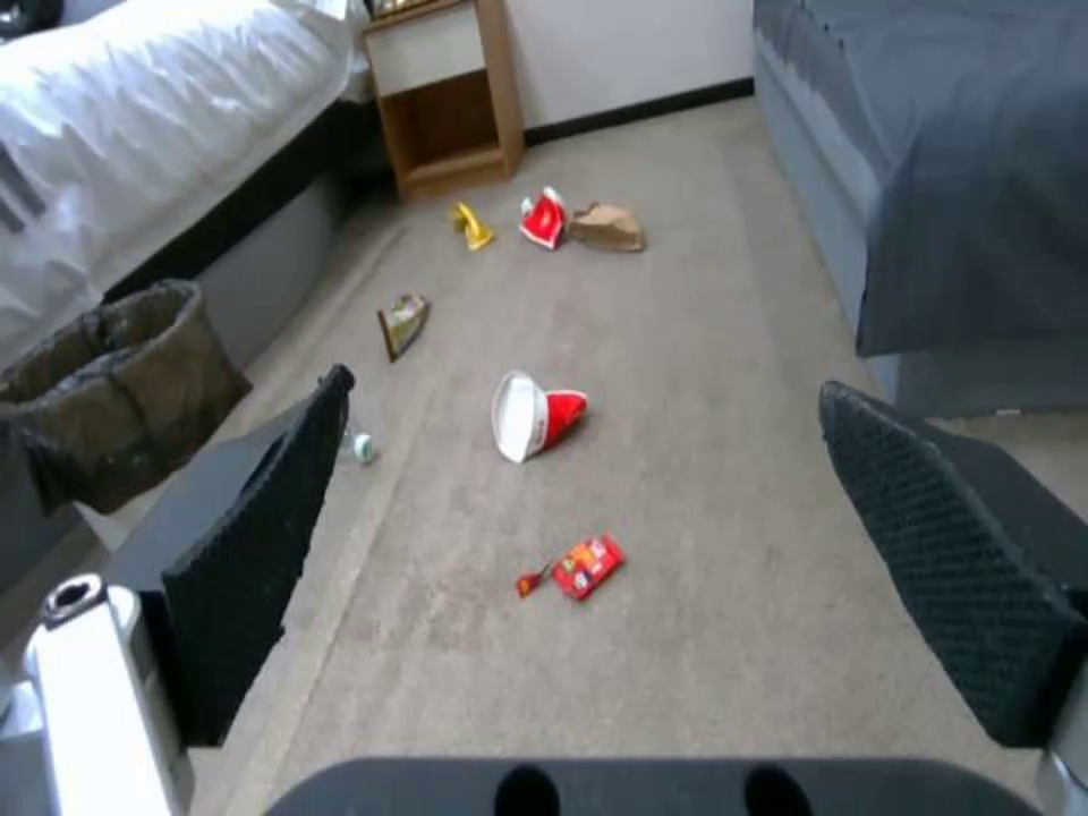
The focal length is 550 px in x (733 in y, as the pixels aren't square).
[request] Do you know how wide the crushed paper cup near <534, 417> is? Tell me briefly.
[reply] Looks like 11.5 cm.
